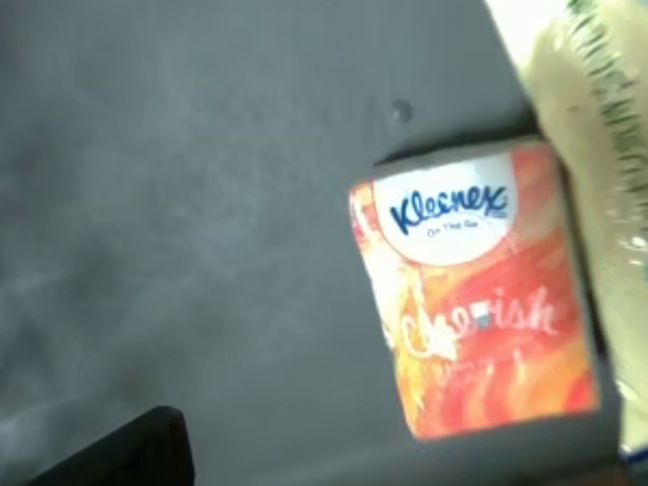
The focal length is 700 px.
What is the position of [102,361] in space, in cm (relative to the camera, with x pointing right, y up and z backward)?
(-6.5, -3.6, -23.4)

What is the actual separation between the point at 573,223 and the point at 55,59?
149mm

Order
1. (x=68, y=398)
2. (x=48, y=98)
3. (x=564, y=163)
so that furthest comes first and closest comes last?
(x=68, y=398) → (x=48, y=98) → (x=564, y=163)

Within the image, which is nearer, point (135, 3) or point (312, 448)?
point (135, 3)

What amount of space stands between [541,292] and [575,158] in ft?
0.116

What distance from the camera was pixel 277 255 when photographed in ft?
0.704

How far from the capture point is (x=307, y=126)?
7.95 inches

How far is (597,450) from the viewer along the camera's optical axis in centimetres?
20.2

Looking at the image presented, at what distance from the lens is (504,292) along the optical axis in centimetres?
17.5

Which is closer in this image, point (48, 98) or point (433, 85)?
point (433, 85)

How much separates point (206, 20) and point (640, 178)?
12.3cm

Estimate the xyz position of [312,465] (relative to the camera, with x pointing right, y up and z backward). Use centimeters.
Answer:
(-0.2, -7.0, -22.9)

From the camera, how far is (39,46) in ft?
0.684

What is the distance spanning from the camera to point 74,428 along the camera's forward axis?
9.51 inches

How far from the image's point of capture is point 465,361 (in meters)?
0.182

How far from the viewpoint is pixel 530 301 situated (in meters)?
0.175

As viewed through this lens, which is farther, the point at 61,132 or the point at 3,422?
the point at 3,422

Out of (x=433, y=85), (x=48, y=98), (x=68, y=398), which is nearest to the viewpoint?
(x=433, y=85)

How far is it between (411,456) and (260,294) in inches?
2.68

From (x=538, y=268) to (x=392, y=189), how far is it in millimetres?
43

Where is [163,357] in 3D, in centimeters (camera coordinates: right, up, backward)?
(-4.7, -3.4, -23.0)

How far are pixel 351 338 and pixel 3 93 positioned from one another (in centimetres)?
12.0

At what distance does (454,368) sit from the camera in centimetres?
18.3
